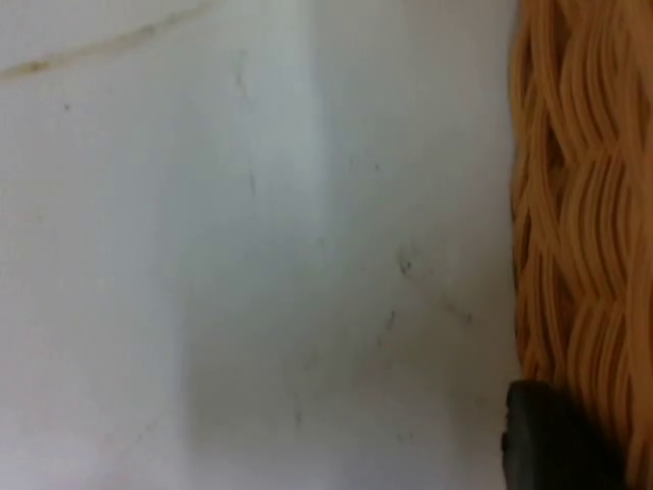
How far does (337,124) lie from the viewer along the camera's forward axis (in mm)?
119

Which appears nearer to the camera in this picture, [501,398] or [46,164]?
[46,164]

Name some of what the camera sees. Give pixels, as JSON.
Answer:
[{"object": "woven wall", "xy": [582, 204]}]

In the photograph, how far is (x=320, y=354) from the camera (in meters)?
0.119

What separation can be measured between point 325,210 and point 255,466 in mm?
49

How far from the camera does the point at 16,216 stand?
10.6 cm

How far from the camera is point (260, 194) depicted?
115 millimetres

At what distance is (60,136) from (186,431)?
5.6cm

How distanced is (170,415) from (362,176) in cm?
5.6

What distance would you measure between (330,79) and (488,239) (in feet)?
0.146

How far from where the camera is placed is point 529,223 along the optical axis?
12.0 centimetres

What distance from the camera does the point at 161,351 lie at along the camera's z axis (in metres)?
0.112

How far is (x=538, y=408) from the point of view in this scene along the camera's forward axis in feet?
0.349

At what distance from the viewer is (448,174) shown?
0.124 meters

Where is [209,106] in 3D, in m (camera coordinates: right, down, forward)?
(-0.022, -0.027, 0.113)

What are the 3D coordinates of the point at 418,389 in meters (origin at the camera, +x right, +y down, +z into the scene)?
(0.017, 0.026, 0.123)
